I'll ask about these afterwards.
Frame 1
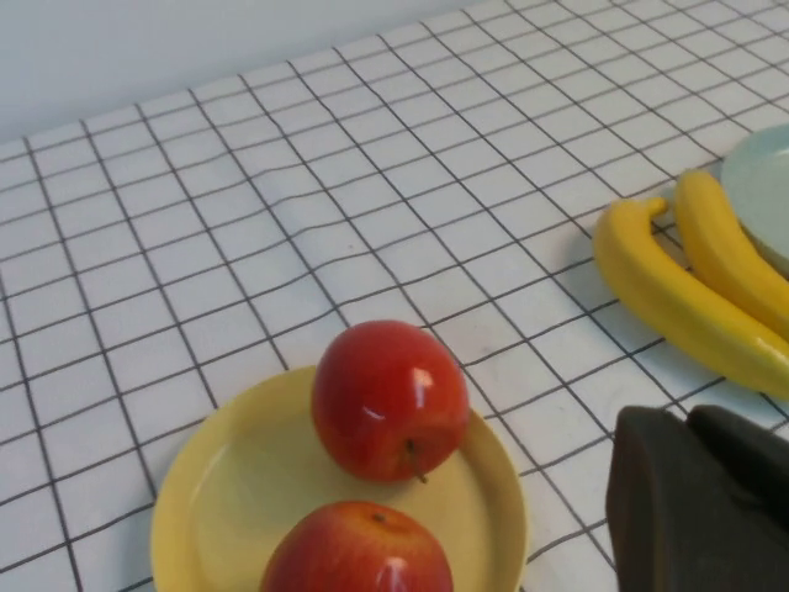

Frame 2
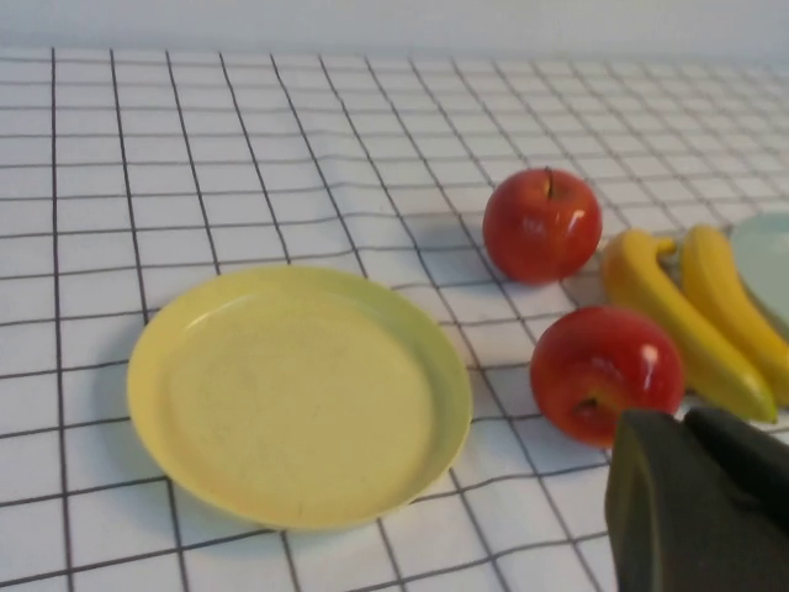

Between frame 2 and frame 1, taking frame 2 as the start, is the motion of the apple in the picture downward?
Yes
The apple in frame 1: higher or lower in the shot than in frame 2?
Lower
